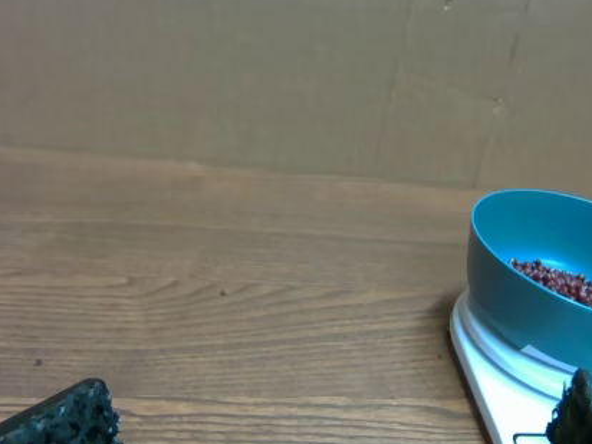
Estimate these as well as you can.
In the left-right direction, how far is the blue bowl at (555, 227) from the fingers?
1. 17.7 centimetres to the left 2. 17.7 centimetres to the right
2
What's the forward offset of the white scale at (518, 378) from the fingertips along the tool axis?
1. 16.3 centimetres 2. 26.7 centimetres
1
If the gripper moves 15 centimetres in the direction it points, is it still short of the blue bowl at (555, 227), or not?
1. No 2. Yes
2
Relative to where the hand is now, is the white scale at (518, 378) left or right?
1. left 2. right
2
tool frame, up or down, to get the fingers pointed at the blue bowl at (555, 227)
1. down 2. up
1
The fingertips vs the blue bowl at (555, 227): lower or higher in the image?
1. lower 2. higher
1
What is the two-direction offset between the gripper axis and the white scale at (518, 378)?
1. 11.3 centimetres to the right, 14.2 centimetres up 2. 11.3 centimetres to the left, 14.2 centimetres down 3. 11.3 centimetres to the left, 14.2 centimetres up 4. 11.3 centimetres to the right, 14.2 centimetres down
4
